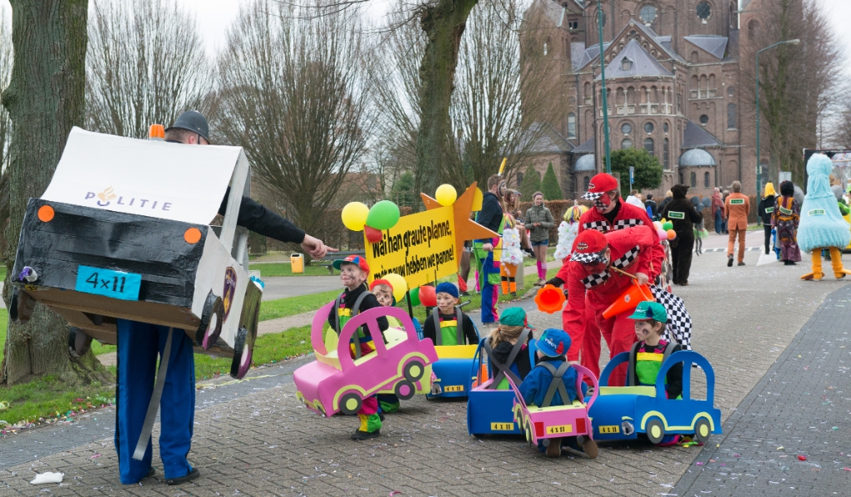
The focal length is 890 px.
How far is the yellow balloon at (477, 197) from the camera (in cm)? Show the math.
Edge pixels: (477, 187), (472, 211)
True size: about 27.5 cm
Size in pixels = sqrt((477 - 472)^2 + (211 - 187)^2) = 25 px
Depth = focal length * true size / size in pixels = 890 * 27.5 / 25 = 979.0 cm
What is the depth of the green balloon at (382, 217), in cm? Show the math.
Edge pixels: (367, 216), (400, 216)
True size: about 26.4 cm
Size in pixels = 400 - 367 = 33 px
Depth = focal length * true size / size in pixels = 890 * 26.4 / 33 = 712.0 cm
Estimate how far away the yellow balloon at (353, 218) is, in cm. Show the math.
Edge pixels: (355, 201), (355, 231)
True size: about 23.7 cm
Size in pixels = 231 - 201 = 30 px
Depth = focal length * true size / size in pixels = 890 * 23.7 / 30 = 703.1 cm
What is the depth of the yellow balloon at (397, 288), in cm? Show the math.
Edge pixels: (387, 273), (402, 298)
True size: about 24.9 cm
Size in pixels = sqrt((402 - 387)^2 + (298 - 273)^2) = 29 px
Depth = focal length * true size / size in pixels = 890 * 24.9 / 29 = 764.2 cm
